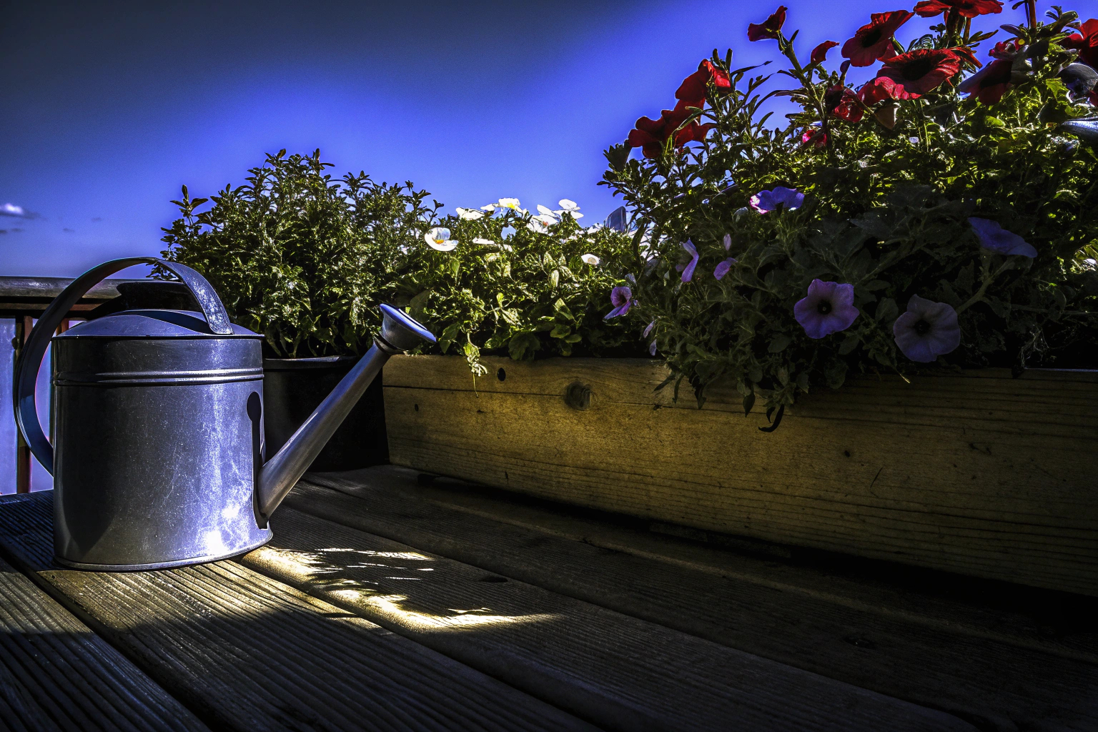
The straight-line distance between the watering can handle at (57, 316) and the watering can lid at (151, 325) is 119 millimeters.
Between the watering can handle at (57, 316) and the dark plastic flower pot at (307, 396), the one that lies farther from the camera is the dark plastic flower pot.
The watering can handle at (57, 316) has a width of 202 millimeters.
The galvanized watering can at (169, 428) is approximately 366 millimeters in width.
